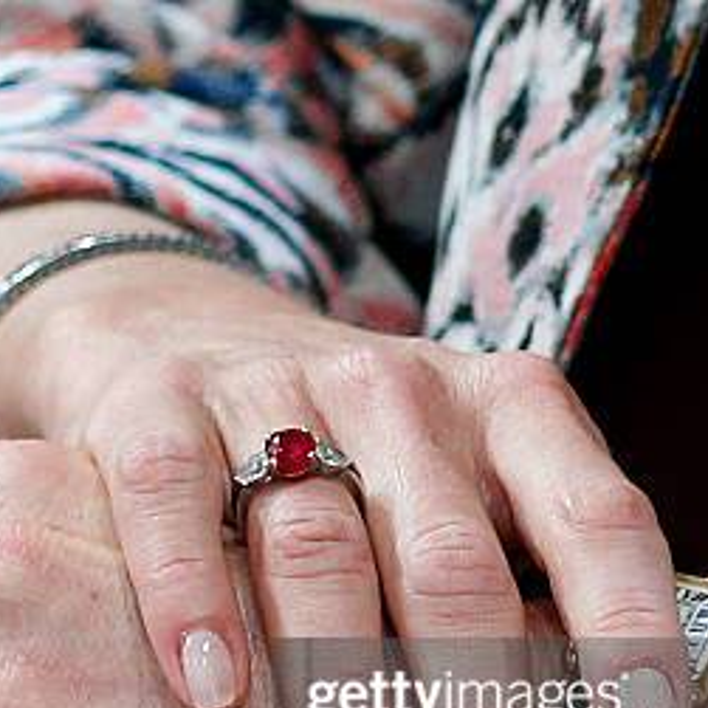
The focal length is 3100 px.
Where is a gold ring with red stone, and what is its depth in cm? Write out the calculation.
Location: (289, 469)
Endpoints: (232, 486), (345, 452)
Size in the image = sqrt((345 - 232)^2 + (486 - 452)^2) = 118 px
Physical size: about 1.8 cm
Depth = focal length * physical size / size in the image = 3100 * 1.8 / 118 = 47.3 cm
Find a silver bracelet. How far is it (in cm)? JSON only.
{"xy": [38, 277], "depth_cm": 57.1}
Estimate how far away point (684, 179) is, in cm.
57.2
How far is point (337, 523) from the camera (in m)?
0.450
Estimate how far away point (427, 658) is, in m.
0.440
